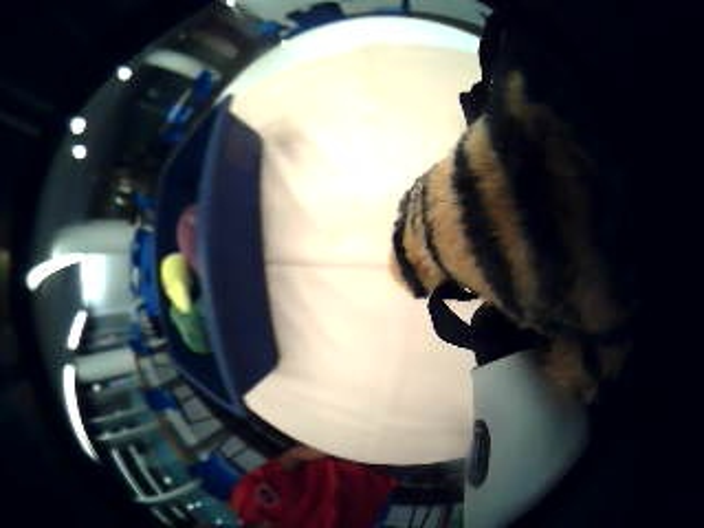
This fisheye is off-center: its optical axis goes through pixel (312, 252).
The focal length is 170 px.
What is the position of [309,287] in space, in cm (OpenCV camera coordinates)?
(-0.4, 4.2, 20.6)

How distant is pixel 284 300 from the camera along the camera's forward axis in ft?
0.72

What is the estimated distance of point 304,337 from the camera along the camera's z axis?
207mm

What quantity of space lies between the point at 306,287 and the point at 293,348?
0.302ft

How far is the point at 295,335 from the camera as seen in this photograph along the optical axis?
0.698 ft

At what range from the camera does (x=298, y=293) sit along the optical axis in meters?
0.21

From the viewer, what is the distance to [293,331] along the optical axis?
0.703 feet

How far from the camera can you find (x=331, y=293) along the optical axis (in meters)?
0.19

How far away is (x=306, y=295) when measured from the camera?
0.21 metres

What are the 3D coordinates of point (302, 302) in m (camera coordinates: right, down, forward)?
(-0.013, 0.063, 0.209)

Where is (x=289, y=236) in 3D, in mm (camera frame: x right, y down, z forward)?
(-30, -21, 220)

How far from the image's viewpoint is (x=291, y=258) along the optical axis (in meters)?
0.22

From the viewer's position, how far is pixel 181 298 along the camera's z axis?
0.20m
